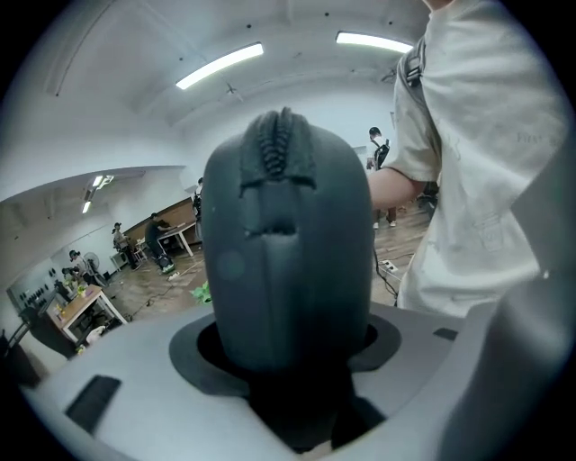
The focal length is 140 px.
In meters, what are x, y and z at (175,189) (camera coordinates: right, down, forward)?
(-2.986, -1.078, 3.002)

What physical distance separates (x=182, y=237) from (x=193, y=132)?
2.539m

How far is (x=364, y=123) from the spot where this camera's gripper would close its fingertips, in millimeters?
3605

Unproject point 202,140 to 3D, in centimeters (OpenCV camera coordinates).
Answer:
(-193.5, -203.4, 249.5)

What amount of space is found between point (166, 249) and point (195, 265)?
2.133m

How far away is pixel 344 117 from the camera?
225.2 cm

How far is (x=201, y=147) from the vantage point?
2.548m

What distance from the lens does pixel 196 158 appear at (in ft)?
8.653

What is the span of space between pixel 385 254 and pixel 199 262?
349.6 cm

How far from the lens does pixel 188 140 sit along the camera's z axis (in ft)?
8.081

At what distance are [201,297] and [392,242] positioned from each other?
8.133 feet

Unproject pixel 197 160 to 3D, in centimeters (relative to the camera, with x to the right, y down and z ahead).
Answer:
(-208.9, -161.8, 266.2)

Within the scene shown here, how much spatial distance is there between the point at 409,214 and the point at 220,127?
4.689m

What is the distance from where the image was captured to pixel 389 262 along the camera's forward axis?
1518 mm

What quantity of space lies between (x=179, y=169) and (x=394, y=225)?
4.990 meters

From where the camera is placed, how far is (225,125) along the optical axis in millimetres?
2388

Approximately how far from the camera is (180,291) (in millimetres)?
1777

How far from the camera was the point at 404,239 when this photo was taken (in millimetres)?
1835

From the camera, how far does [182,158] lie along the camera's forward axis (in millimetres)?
2445
